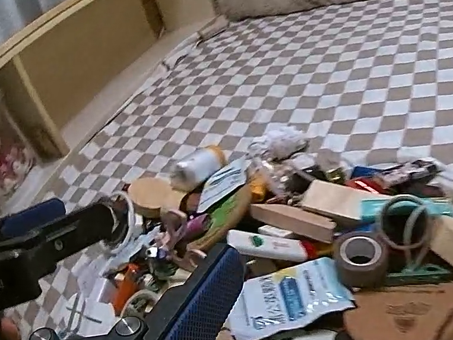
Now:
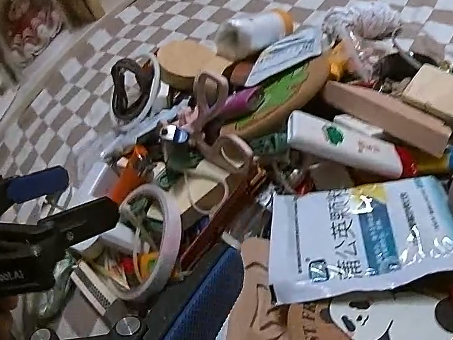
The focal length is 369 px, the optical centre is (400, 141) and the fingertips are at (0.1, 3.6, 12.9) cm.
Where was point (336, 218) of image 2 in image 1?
[266, 291]
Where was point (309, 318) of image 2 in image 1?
out of view
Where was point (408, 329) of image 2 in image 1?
out of view
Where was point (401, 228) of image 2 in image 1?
[305, 291]
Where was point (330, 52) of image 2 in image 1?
[253, 178]
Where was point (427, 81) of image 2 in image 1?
[316, 191]
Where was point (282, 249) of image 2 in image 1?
[236, 314]
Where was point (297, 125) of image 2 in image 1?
[233, 239]
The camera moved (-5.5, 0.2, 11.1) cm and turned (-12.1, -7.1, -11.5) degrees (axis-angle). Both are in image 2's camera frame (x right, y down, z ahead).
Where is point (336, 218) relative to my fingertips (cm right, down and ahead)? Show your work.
Match in image 1: (266, 291)
Lens distortion: too large to triangulate
Depth by eye ≈ 18.0 cm
Right of the camera ≈ -3.2 cm
Down from the camera ≈ 3.9 cm
From the fingertips = (right, down, depth) - fingertips = (-3.2, 3.9, 18.0) - (0.1, 3.6, 12.9) = (-3.3, 0.3, 5.1) cm
Between the fingers? no
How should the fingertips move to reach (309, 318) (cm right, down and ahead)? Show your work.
Match in image 1: out of view, so can't triangulate
Depth by eye ≈ 14.1 cm
Right of the camera ≈ -3.9 cm
Down from the camera ≈ 7.5 cm
From the fingertips = (right, down, depth) - fingertips = (-3.9, 7.5, 14.1) - (0.1, 3.6, 12.9) = (-4.0, 3.9, 1.2) cm
Between the fingers? no
